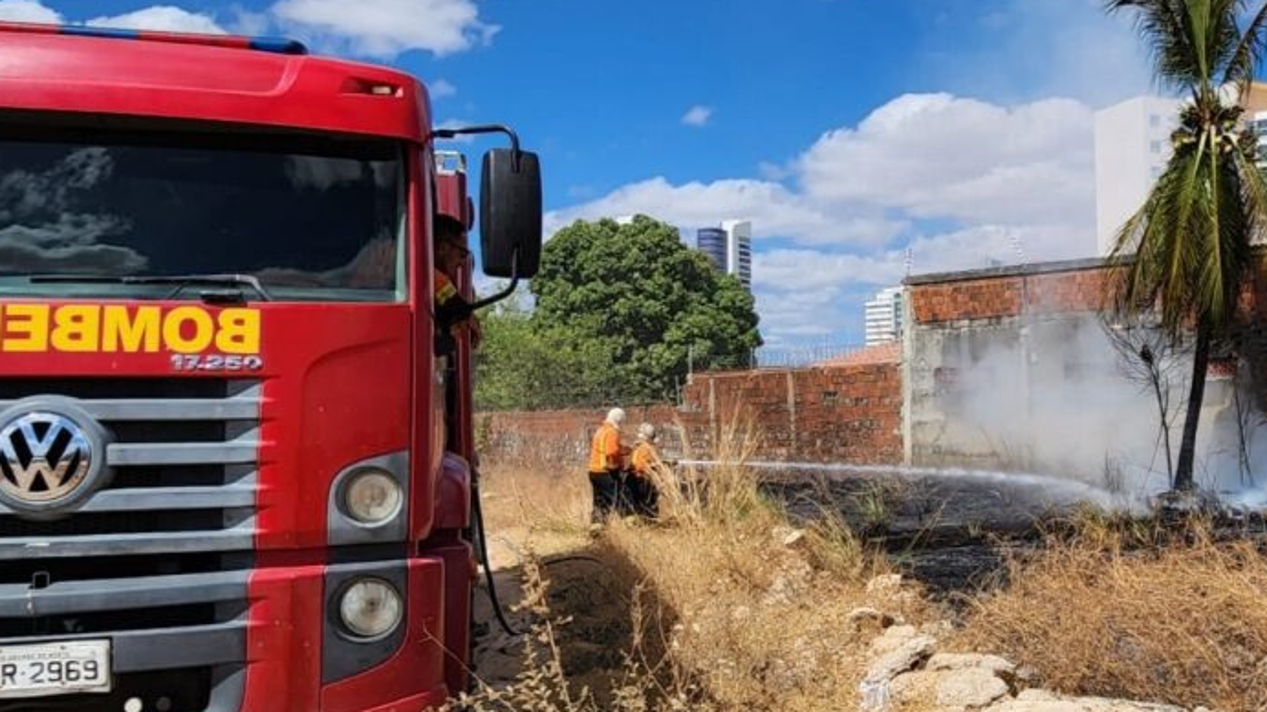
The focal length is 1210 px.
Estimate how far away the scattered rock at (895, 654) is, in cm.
528.9
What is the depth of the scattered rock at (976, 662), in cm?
510.9
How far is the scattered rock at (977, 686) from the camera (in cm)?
482.4
